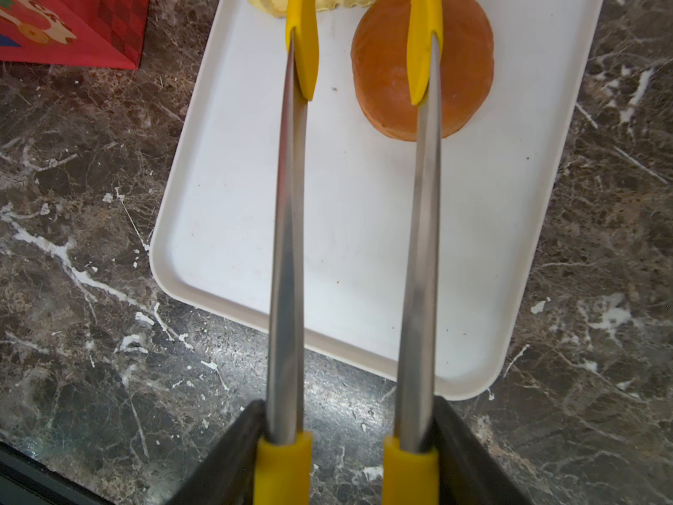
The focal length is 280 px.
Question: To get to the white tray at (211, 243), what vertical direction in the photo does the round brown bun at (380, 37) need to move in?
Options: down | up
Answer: down

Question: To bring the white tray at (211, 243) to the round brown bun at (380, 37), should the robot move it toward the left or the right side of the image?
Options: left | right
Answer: right

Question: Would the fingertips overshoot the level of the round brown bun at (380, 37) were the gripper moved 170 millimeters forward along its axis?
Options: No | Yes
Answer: Yes

